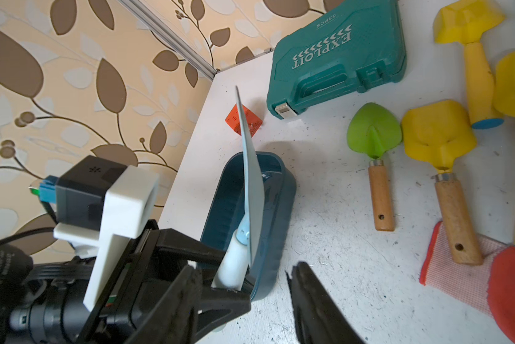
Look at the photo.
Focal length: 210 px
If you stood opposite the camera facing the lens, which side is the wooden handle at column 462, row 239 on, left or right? Left
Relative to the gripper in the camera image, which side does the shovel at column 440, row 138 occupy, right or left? Right
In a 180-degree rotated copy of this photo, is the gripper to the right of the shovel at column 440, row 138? Yes
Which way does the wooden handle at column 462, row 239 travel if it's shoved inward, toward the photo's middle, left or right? Left
